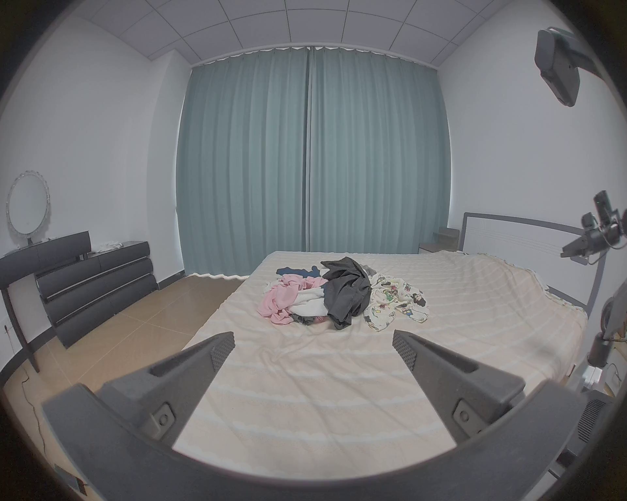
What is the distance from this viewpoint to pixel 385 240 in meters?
1.775

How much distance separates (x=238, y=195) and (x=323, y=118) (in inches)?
47.67

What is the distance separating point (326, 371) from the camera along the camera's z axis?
34.8cm

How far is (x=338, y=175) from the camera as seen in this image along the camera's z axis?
162.2 centimetres

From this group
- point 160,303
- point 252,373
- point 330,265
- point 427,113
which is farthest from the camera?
point 427,113

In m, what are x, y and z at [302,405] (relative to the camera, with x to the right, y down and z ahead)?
(-0.017, 0.306, 0.259)

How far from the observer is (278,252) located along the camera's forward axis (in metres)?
1.488

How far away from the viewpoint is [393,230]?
174.6cm

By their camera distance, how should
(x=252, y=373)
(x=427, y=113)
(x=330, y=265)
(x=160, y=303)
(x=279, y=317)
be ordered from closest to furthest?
(x=252, y=373), (x=279, y=317), (x=330, y=265), (x=160, y=303), (x=427, y=113)

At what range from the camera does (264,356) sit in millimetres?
386

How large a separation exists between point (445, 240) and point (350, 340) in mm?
1910

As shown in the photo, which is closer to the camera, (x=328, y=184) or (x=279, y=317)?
(x=279, y=317)

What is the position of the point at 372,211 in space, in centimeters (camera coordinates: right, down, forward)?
(64.6, -40.9, 170.3)

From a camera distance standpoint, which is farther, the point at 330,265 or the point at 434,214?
the point at 434,214

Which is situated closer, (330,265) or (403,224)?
(330,265)

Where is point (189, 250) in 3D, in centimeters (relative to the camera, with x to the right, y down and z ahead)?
(-152.3, -0.2, 183.6)

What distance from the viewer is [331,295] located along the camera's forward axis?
542 millimetres

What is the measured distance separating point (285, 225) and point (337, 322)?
138.2cm

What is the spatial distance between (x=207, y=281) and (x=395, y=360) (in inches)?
81.15

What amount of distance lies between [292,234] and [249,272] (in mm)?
696

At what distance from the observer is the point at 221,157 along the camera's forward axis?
1583 millimetres

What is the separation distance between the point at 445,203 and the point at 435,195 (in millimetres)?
175

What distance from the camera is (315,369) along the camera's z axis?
355 mm
